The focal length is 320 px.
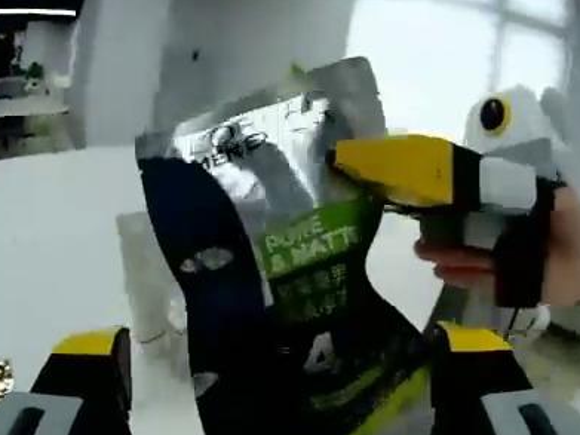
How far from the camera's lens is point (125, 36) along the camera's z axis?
212.7 cm

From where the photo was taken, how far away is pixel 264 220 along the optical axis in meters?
0.110

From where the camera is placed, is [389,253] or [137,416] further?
[389,253]

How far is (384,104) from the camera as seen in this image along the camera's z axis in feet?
7.011

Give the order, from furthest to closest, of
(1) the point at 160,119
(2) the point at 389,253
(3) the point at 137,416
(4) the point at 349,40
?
(1) the point at 160,119 → (4) the point at 349,40 → (2) the point at 389,253 → (3) the point at 137,416

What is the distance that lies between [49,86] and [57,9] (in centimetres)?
151.8

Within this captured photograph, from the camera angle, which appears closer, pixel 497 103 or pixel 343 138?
pixel 343 138

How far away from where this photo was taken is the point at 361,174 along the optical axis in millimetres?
109

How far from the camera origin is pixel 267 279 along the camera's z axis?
11.2 cm

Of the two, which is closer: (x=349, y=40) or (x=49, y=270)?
(x=49, y=270)

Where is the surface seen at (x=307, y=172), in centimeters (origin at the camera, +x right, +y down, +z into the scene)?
(0.6, -1.6, 10.9)

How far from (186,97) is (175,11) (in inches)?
45.27

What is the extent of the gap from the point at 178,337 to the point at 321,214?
0.763 ft

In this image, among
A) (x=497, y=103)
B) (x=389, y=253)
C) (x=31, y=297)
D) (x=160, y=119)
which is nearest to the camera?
(x=497, y=103)

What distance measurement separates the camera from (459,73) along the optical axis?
1.786 m

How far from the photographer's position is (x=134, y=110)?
260.1 cm

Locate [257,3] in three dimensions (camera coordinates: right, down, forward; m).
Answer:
(-0.282, -1.985, 2.432)

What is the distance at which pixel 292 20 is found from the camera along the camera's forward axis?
2309mm

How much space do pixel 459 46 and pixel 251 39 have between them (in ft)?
5.967

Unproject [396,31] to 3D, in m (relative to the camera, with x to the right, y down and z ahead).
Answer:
(0.810, -1.343, 1.927)

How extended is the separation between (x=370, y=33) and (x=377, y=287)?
7.060 feet

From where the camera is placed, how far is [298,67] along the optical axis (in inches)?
39.75

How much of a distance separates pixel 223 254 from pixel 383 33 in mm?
2431
